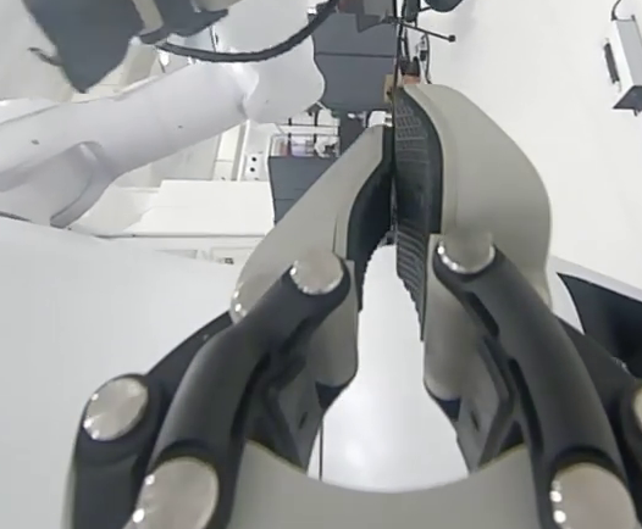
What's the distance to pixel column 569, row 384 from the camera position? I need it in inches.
2.8
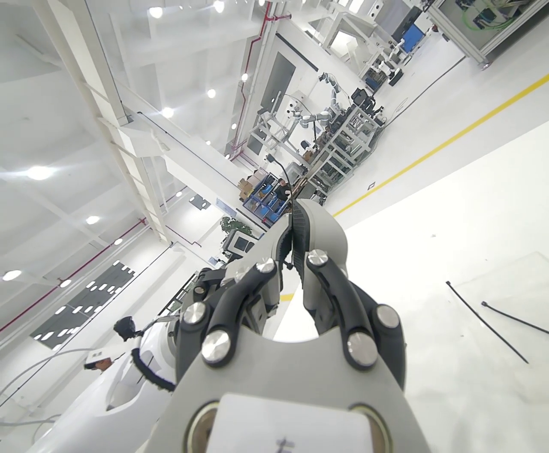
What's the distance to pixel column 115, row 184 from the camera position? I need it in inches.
202.8
